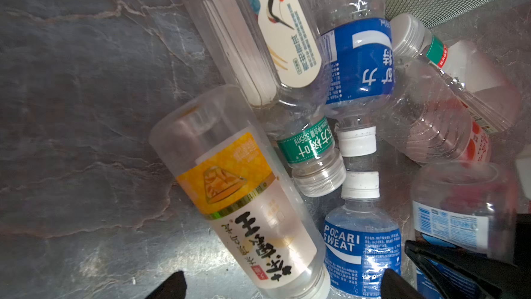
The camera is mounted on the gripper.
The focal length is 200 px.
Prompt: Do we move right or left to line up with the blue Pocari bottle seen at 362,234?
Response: right

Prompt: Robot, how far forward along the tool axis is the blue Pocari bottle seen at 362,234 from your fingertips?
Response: ~5.3cm

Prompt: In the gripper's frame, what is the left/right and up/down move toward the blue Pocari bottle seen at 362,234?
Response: right by 6.1cm and down by 2.4cm

